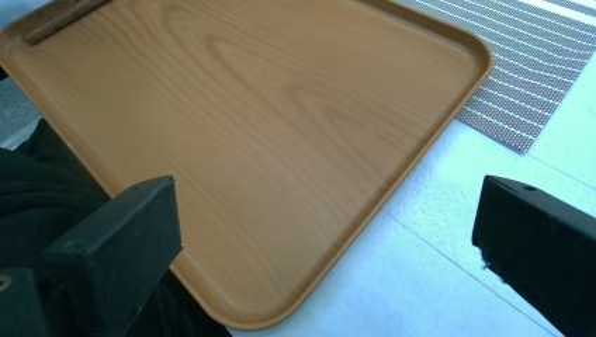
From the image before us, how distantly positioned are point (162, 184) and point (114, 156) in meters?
0.17

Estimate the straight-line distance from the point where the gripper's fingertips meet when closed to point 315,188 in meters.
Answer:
0.08

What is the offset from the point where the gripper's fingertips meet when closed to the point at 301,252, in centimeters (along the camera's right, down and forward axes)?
(-0.6, 3.9, 6.0)

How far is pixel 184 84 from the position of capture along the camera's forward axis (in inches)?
9.72

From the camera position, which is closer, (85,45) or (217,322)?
(217,322)

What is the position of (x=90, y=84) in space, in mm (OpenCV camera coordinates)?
(-177, -72, 259)

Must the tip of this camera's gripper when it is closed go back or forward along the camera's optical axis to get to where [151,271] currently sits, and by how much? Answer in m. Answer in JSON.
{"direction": "back", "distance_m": 0.035}

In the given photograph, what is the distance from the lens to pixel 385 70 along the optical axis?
0.23m

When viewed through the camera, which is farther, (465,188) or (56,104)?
(56,104)

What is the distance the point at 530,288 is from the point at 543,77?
21.9 centimetres

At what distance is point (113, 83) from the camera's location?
0.844ft

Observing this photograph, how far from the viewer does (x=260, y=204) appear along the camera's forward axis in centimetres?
19.0

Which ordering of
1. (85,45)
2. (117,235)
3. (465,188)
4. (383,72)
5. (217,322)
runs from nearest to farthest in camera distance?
(117,235) < (217,322) < (465,188) < (383,72) < (85,45)

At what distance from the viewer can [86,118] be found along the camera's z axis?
9.48 inches

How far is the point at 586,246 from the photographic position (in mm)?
60

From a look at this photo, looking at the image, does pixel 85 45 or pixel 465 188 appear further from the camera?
pixel 85 45

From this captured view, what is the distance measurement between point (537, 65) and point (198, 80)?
0.26 meters

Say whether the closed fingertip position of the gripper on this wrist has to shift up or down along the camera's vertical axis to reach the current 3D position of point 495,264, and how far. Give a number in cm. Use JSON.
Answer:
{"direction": "down", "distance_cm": 1.8}

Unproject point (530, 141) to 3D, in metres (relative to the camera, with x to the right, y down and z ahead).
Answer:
(0.154, -0.019, 0.199)

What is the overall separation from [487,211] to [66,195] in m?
0.23

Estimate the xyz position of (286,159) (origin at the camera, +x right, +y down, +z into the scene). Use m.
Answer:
(-0.007, -0.007, 0.204)

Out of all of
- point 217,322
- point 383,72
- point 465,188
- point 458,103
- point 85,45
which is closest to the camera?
point 217,322

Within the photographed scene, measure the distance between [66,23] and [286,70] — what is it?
240 mm

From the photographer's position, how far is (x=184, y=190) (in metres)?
0.20

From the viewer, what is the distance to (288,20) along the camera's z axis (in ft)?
0.90

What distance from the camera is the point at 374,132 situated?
0.682 ft

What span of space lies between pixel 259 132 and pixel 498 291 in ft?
0.56
